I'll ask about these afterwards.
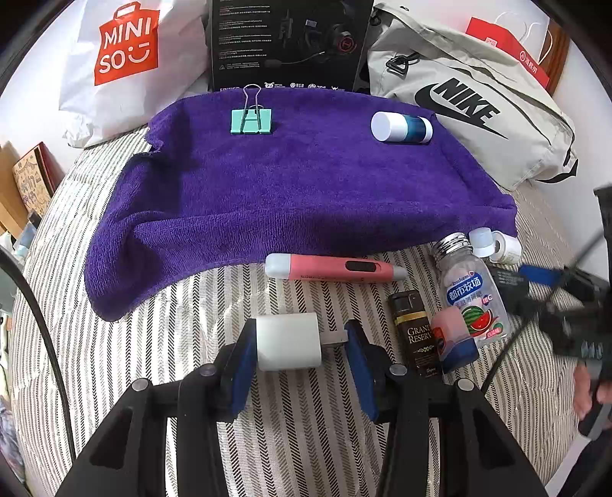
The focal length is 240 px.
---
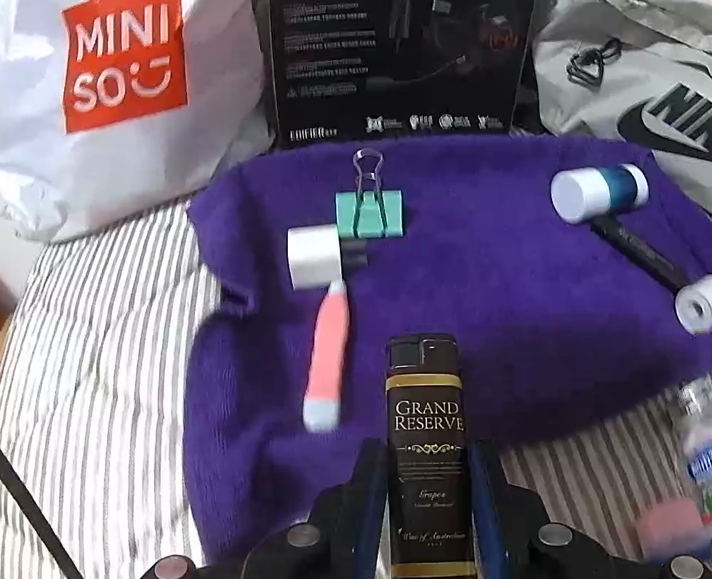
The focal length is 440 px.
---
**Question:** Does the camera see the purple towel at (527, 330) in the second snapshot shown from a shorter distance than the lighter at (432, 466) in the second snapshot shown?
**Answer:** No.

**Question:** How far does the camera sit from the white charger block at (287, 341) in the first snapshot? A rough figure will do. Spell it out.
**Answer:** Ten centimetres.

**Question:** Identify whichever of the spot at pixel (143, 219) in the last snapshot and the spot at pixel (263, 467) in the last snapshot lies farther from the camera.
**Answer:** The spot at pixel (143, 219) in the last snapshot.

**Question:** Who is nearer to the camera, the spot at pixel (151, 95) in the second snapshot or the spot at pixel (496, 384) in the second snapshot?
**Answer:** The spot at pixel (496, 384) in the second snapshot.

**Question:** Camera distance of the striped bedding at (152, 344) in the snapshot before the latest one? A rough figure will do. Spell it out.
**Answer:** Eleven centimetres.

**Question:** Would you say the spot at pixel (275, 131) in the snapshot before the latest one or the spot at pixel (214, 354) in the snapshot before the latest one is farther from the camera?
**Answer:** The spot at pixel (275, 131) in the snapshot before the latest one.

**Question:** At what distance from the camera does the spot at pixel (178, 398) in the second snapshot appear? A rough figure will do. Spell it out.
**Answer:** Twenty-two centimetres.

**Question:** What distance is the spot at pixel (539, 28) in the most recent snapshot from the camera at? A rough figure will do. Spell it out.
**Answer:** Thirty-three centimetres.

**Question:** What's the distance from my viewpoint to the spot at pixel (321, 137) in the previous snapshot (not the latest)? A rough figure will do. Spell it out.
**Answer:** Twenty-two centimetres.

